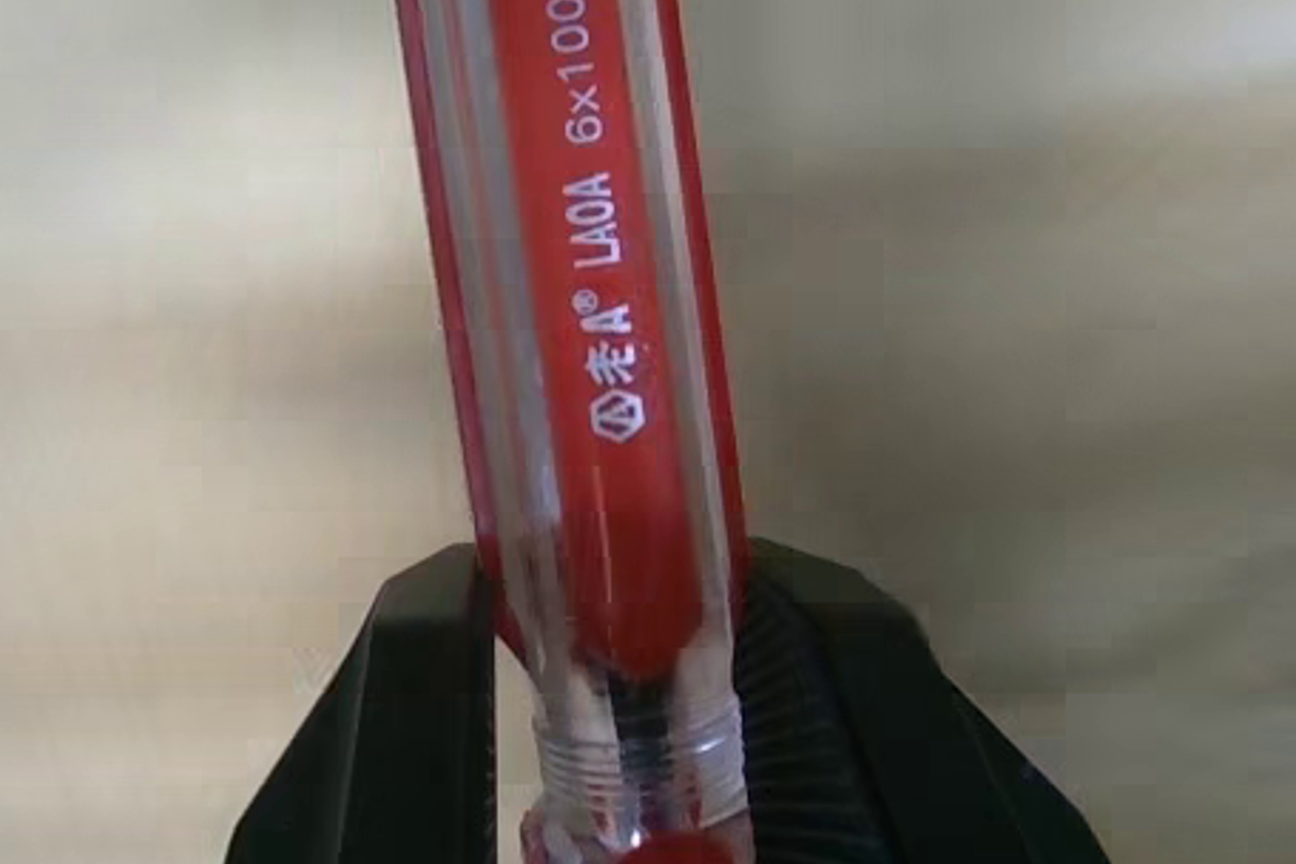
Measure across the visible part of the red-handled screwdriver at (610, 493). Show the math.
True span ≈ 2.1 cm
Endpoints: (476, 512), (738, 476)
Span in pixels = √((738 − 476)² + (512 − 476)²) = 264 px
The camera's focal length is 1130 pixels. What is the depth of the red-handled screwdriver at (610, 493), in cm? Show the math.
Distance = focal length × true span / span in pixels = 1130 × 2.1 / 264 = 9.0 cm
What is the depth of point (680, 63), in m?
0.088
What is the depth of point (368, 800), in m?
0.066
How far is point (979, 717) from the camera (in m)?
0.071
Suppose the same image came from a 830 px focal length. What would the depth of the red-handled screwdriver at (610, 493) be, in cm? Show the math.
Distance = focal length × true span / span in pixels = 830 × 2.1 / 264 = 6.6 cm
